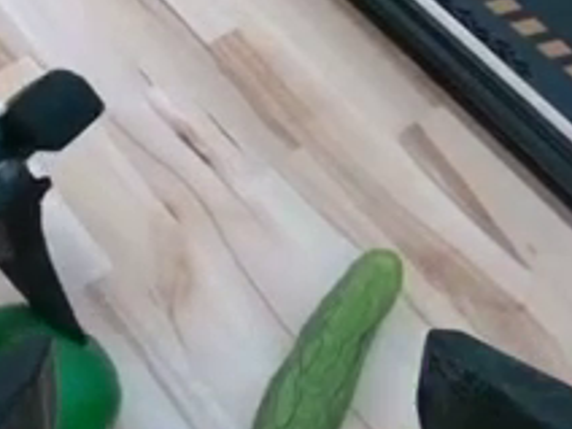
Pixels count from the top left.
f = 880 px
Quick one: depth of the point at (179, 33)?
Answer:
21.6 in
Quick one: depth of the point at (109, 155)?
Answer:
19.6 in
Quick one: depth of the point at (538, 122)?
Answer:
20.9 in
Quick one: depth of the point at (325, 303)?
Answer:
17.8 in
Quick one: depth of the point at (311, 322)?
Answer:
17.5 in
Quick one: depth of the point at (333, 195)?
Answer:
19.8 in
